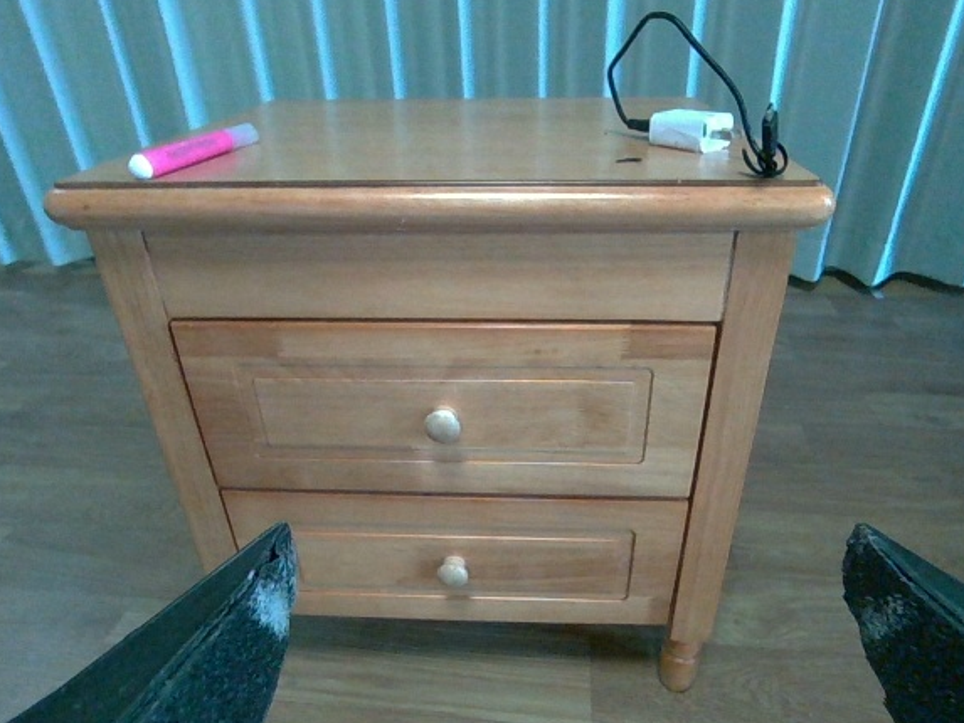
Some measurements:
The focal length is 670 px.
I'm wondering whether the top drawer at pixel (376, 276) is less wide than 9 cm.
A: Yes
B: No
-> A
How much length does the top drawer at pixel (376, 276) have?
A: 17 cm
B: 37 cm
C: 78 cm
-> B
How much distance lies between the round knob at pixel (443, 424) and the top drawer at pixel (376, 276), point to point?
A: 3 cm
B: 6 cm
C: 11 cm
D: 2 cm
-> C
